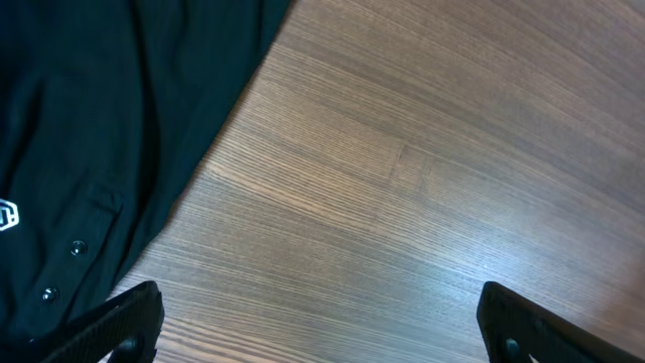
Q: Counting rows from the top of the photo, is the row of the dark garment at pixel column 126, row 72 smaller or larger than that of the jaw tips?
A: Smaller.
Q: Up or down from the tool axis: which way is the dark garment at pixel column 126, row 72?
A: Up.
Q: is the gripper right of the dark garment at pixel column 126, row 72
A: Yes.
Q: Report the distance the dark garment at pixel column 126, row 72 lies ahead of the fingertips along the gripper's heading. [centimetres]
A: ~19.4 centimetres.
